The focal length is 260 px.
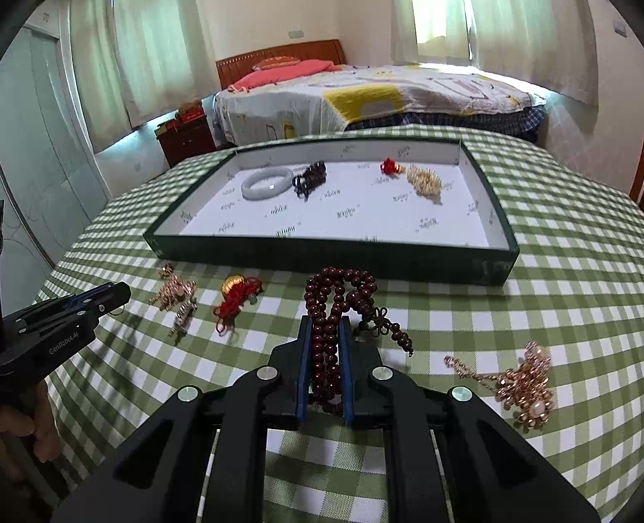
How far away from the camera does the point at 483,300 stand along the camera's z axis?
0.482ft

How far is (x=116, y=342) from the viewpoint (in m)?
0.17

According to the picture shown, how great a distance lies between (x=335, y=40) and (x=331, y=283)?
3.08 m

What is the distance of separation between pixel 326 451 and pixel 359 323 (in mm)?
77

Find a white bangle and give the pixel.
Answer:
[266,183]

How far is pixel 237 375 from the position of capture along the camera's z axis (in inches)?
5.51

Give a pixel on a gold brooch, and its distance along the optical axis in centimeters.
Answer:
[527, 388], 9.2 centimeters

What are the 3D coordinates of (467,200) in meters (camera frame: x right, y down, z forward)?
(0.148, -0.063, 0.227)

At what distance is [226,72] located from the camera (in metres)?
1.78

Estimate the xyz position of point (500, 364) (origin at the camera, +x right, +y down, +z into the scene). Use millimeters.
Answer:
(104, 60, 114)

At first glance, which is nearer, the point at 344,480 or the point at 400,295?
the point at 344,480

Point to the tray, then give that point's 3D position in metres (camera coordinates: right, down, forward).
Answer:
[326, 259], at (0.003, -0.002, 0.175)

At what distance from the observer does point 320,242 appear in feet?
0.53

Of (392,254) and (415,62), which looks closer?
(392,254)

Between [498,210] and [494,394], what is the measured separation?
0.14m

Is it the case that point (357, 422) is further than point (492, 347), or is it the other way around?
point (492, 347)

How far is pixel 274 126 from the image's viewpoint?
31.45 inches

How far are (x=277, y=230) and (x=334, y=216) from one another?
55 millimetres

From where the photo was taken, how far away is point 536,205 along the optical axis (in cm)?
20.9

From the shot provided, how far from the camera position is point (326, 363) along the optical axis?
9.9 centimetres
